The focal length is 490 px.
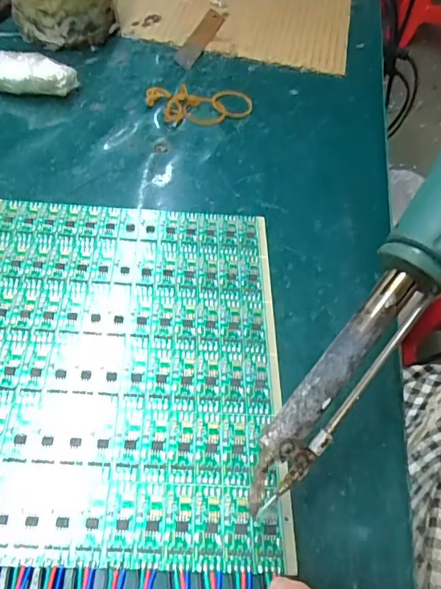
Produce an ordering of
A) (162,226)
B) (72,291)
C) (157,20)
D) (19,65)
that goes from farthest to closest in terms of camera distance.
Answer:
(157,20) → (19,65) → (162,226) → (72,291)

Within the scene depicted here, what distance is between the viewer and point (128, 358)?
0.238 m

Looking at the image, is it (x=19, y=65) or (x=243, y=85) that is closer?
(x=19, y=65)

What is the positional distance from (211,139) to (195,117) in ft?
0.093

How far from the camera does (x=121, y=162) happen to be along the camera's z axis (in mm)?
320

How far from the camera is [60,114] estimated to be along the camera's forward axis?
1.156ft

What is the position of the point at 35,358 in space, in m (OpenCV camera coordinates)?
(-0.090, 0.031, 0.232)

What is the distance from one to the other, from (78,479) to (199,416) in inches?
2.32

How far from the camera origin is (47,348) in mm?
236

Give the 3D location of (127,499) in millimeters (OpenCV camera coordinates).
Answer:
(-39, 85, 201)

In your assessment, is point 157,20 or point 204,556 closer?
point 204,556

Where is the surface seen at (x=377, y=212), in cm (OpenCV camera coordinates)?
(10.0, -5.3, 31.7)

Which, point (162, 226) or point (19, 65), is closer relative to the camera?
point (162, 226)

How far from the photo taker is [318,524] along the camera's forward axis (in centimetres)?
20.5

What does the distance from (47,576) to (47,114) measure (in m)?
0.300

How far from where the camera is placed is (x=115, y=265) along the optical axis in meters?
0.271

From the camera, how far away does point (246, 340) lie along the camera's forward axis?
252mm

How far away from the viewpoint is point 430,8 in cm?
219.1

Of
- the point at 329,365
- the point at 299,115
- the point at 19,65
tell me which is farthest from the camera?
the point at 299,115

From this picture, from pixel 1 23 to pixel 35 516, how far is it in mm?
403

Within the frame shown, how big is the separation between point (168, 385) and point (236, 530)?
0.229ft

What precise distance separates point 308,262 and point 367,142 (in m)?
0.131

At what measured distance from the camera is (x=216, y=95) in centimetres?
37.6
